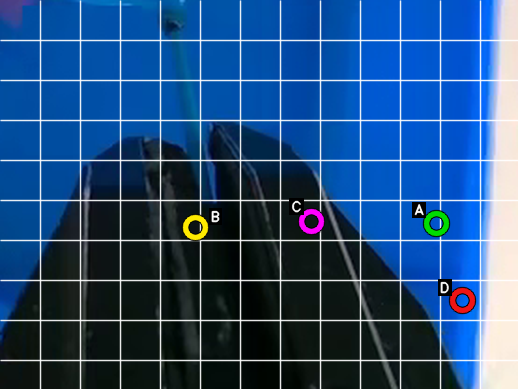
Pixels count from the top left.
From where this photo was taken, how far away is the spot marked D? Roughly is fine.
22 cm
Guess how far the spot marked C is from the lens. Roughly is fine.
7 cm
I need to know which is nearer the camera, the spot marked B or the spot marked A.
the spot marked B
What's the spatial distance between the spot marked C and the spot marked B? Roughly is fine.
1 cm
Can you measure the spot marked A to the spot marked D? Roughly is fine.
2 cm
